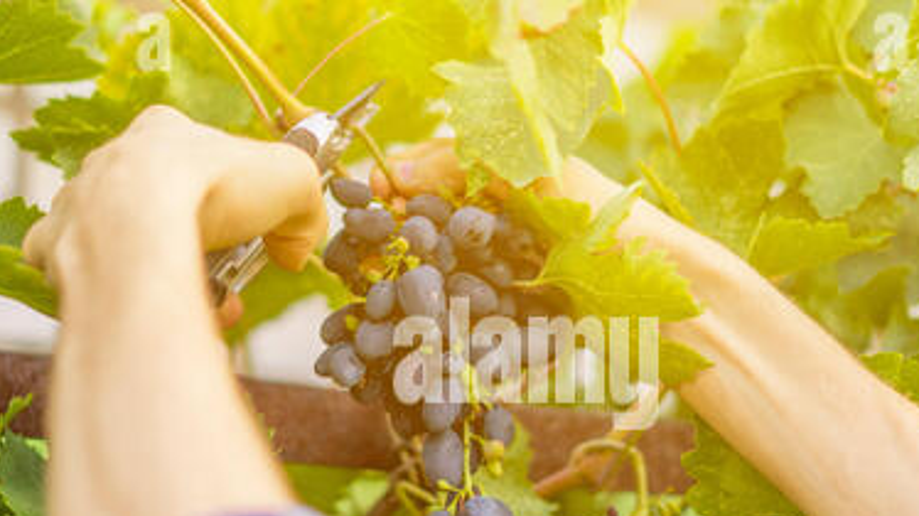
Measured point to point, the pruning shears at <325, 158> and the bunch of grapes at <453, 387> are 12.7 cm apart.
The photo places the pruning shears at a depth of 76.1 cm.
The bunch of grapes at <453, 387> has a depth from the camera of 75.6 cm.
